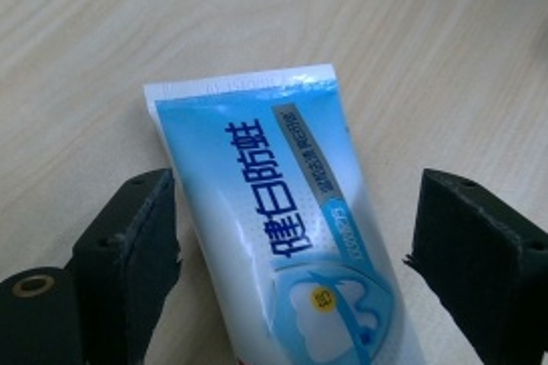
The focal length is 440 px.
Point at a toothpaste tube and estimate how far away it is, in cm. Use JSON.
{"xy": [251, 125], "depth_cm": 11.9}
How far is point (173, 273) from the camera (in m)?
0.094
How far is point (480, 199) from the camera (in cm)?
8.2
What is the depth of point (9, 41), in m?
0.135
